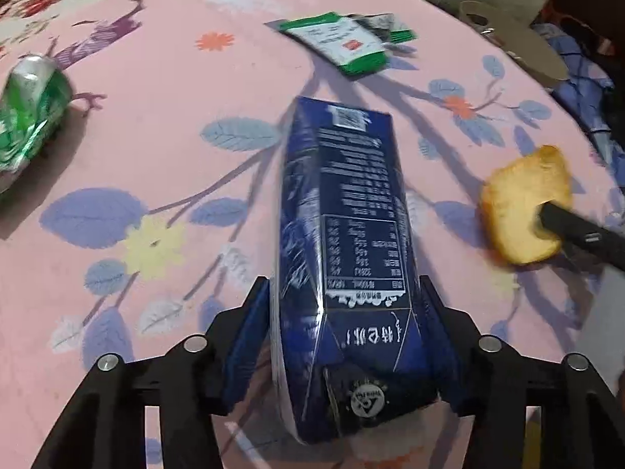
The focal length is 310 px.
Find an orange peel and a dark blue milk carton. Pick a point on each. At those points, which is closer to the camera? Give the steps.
Orange peel: pixel (524, 208), depth ≈ 16.4 cm
Dark blue milk carton: pixel (346, 191), depth ≈ 10.0 cm
Compare the depths: 10.0 < 16.4
Closer to the camera: dark blue milk carton
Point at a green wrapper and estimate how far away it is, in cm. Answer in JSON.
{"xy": [341, 38], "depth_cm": 23.3}
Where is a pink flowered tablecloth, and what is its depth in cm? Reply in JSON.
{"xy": [149, 97], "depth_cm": 17.2}
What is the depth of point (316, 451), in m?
0.102
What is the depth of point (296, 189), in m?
0.100
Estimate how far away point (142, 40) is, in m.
0.206
